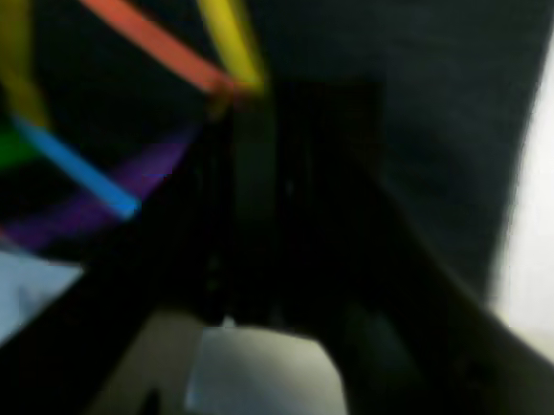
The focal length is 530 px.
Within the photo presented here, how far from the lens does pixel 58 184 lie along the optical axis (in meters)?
0.157

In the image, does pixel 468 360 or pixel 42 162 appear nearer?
pixel 468 360

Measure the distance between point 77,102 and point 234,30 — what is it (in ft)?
0.162

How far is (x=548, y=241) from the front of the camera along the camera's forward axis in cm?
14.6

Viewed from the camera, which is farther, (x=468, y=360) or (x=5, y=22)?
(x=5, y=22)

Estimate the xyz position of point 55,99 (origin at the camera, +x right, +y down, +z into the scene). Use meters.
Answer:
(-0.064, -0.031, 0.147)

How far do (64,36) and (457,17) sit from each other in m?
0.104

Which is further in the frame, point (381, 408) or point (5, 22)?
point (5, 22)

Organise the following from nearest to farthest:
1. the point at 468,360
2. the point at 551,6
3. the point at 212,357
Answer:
the point at 468,360 < the point at 551,6 < the point at 212,357

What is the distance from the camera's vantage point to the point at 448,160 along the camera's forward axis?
141 mm

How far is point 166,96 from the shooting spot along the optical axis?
0.466 feet

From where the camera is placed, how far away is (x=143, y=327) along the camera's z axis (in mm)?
63

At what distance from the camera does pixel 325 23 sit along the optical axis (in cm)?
13.4

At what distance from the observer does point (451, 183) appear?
143 millimetres

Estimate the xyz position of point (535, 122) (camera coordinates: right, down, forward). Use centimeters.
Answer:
(6.6, -2.2, 13.6)

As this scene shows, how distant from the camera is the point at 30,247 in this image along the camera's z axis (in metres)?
0.174

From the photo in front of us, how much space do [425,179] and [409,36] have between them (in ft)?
0.123

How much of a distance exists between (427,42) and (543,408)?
0.333 feet

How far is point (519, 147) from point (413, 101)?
3.0cm

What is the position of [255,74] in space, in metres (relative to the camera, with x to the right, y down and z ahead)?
(-0.006, -0.036, 0.138)

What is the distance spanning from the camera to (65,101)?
0.481 ft

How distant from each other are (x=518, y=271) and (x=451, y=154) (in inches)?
1.57

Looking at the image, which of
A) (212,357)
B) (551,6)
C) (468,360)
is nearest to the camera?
(468,360)
